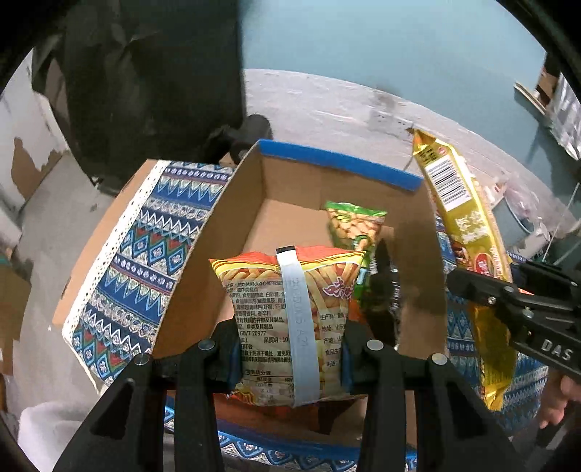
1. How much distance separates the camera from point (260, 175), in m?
0.310 m.
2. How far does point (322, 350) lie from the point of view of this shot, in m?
0.078 m.
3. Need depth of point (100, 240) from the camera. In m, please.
0.291 m.
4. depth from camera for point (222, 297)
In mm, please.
259 mm.
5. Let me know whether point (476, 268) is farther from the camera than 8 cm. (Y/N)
Y.
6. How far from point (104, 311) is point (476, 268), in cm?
41.7 cm.
